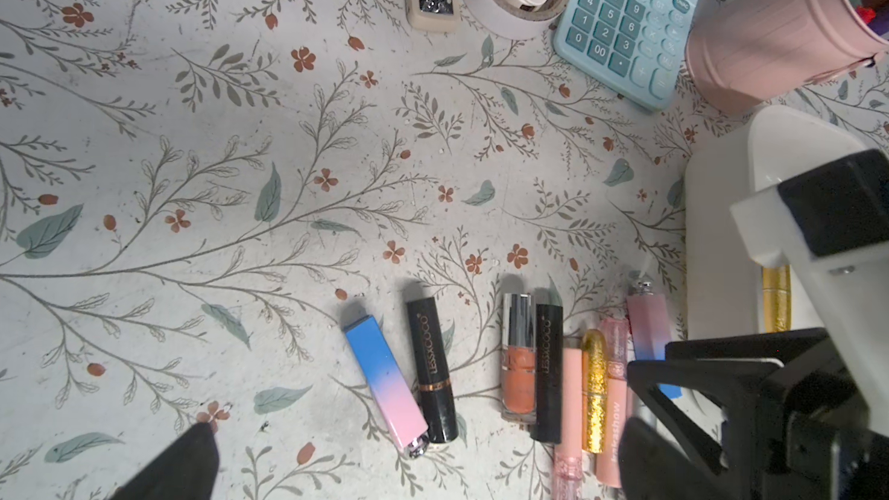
Question: If the gold lipstick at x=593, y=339 shifted slightly right in the frame, would the horizontal distance between the gold lipstick and the gloss tube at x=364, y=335 shrink?
A. yes B. no
Answer: B

Question: To hold on to the gold lipstick with a single half-width crop, which side should I cut away, left or right?
A. right B. left
Answer: B

